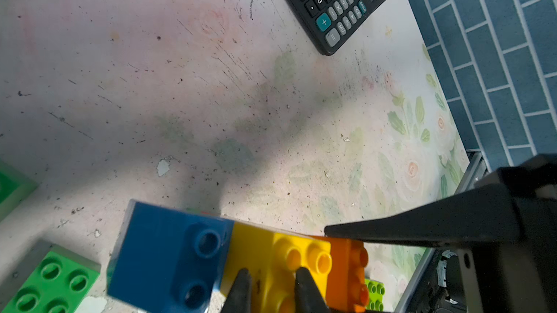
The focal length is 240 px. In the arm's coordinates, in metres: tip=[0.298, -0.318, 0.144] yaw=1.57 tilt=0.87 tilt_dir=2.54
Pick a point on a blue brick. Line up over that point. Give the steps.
Blue brick: pixel (168, 260)
Going straight down, the gripper lands at: (273, 271)
Gap right in the image ~ -0.037 m
Gap up in the image ~ 0.007 m
Image right, in the arm's axes = (cos(yaw), sin(yaw)) = (cos(1.57), sin(1.57)) = (0.001, 1.000)
Image up, in the arm's axes = (-sin(yaw), cos(yaw)) = (-1.000, 0.001)
Move = gap right * image right + gap up * image up = -0.037 * (0.001, 1.000) + 0.007 * (-1.000, 0.001) = (-0.007, -0.037) m
Target = tip + move = (0.298, -0.318) + (-0.007, -0.037) = (0.291, -0.355) m
Distance to move = sqrt((-0.007)**2 + (-0.037)**2) = 0.038 m
Lined up before the move (within 0.02 m)? 0.038 >= 0.02, so no
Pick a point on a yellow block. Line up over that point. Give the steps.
Yellow block: pixel (270, 252)
Going straight down, the gripper lands at: (273, 271)
Gap right in the image ~ -0.006 m
Gap up in the image ~ 0.009 m
Image right, in the arm's axes = (cos(yaw), sin(yaw)) = (cos(1.57), sin(1.57)) = (0.001, 1.000)
Image up, in the arm's axes = (-sin(yaw), cos(yaw)) = (-1.000, 0.001)
Move = gap right * image right + gap up * image up = -0.006 * (0.001, 1.000) + 0.009 * (-1.000, 0.001) = (-0.009, -0.006) m
Target = tip + move = (0.298, -0.318) + (-0.009, -0.006) = (0.289, -0.324) m
Distance to move = sqrt((-0.009)**2 + (-0.006)**2) = 0.011 m
Lined up before the move (within 0.02 m)? 0.011 < 0.02, so yes
